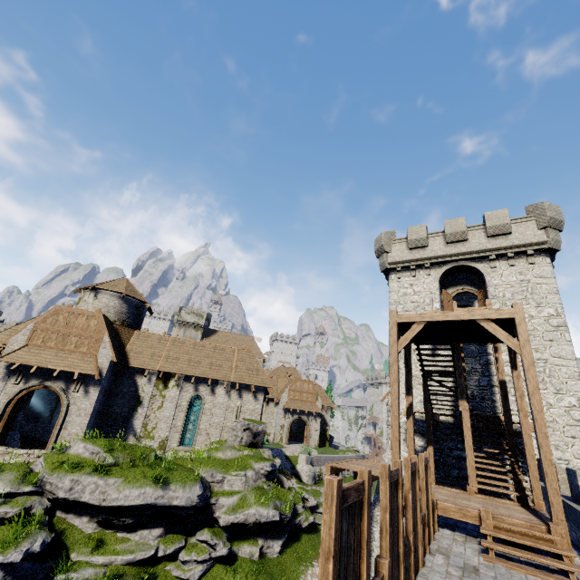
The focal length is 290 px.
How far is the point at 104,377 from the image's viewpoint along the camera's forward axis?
20.1 meters

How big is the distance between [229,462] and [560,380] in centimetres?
1956

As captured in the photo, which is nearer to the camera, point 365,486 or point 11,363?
point 365,486

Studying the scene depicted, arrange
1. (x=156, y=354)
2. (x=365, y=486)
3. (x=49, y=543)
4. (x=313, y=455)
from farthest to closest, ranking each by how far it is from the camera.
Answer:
1. (x=313, y=455)
2. (x=156, y=354)
3. (x=49, y=543)
4. (x=365, y=486)

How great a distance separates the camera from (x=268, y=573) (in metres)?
15.5

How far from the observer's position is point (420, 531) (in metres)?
6.05

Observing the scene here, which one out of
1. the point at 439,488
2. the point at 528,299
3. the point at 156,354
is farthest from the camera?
the point at 156,354

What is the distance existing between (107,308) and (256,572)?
21363 mm

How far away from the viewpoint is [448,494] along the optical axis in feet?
32.5

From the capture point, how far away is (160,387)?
76.9ft

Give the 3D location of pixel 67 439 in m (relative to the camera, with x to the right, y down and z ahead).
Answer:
(-14.09, 9.50, 18.36)

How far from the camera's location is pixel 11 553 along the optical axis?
34.8ft

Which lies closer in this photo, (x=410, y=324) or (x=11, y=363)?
(x=410, y=324)

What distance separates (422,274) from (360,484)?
820 inches

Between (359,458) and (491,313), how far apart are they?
126ft

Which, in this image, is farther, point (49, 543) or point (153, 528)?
point (153, 528)

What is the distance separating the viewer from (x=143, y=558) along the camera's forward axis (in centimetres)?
1319

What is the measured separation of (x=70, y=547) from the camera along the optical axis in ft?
40.9

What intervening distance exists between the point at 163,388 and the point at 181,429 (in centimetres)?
350

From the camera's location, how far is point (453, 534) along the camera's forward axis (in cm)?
820

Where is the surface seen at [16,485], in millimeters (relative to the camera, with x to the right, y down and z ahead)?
(-11844, 8465, 12570)

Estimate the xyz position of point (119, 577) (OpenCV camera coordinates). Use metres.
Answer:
(-7.26, 12.23, 12.33)

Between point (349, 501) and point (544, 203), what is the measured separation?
2346 centimetres
